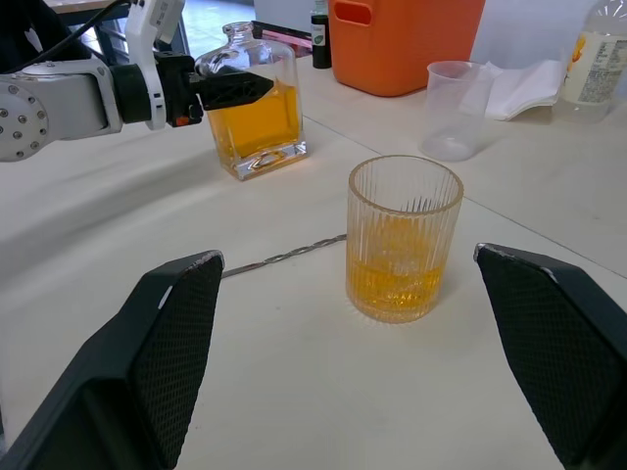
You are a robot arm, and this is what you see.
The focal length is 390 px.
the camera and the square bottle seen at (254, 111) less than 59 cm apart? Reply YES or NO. YES.
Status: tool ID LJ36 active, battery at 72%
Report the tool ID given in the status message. Tool ID LJ36
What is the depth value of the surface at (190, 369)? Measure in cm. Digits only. 7.8
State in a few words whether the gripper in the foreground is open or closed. It is open
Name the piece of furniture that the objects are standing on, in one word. Table
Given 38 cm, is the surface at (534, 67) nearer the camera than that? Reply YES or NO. NO.
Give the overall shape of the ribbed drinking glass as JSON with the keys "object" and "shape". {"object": "ribbed drinking glass", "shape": "cylindrical"}
